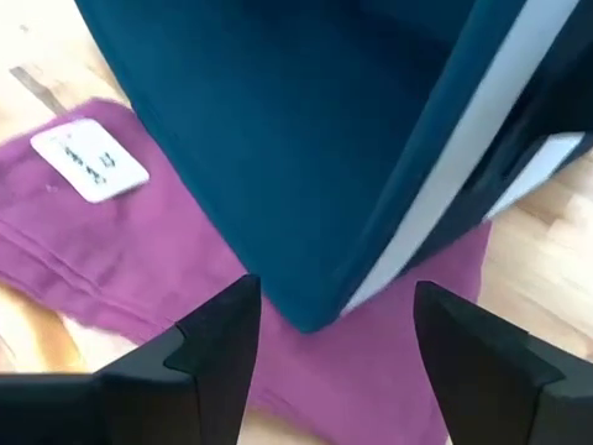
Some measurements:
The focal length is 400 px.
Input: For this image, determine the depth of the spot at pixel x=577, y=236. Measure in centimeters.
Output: 19.8
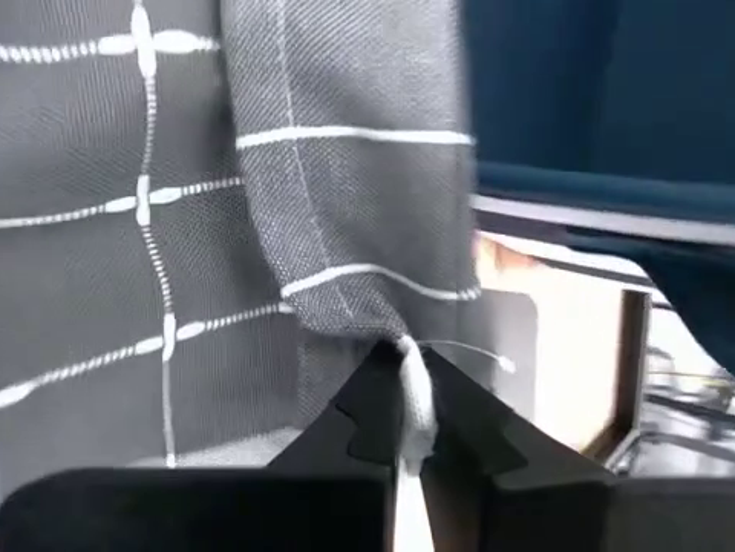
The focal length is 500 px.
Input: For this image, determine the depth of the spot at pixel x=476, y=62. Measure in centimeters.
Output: 20.9
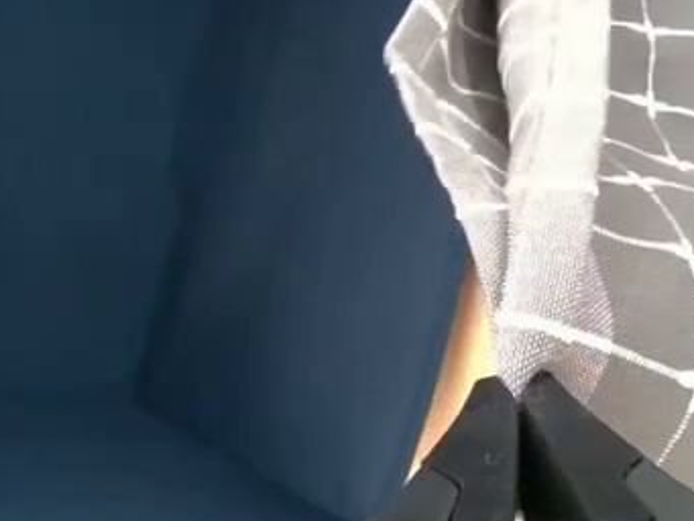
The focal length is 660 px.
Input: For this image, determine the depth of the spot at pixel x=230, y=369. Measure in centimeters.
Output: 40.8
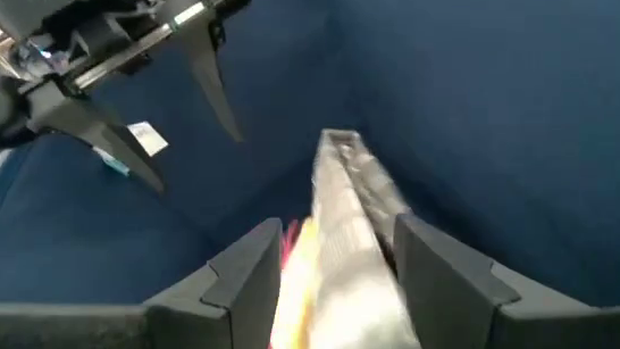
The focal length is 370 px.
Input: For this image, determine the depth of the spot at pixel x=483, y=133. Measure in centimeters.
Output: 24.1
